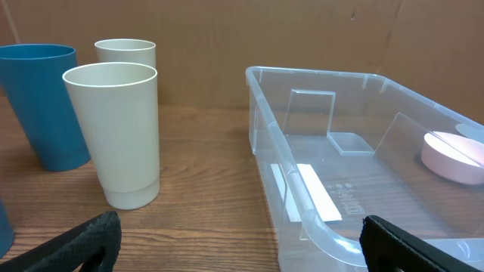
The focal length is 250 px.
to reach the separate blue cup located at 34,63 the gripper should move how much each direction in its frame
Left by 0.239 meters; up by 0.025 meters; forward by 0.215 meters.
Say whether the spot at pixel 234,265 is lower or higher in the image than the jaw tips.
Lower.
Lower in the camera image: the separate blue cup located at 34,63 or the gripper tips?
The gripper tips.
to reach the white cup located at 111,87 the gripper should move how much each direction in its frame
Left by 0.120 meters; up by 0.015 meters; forward by 0.149 meters.
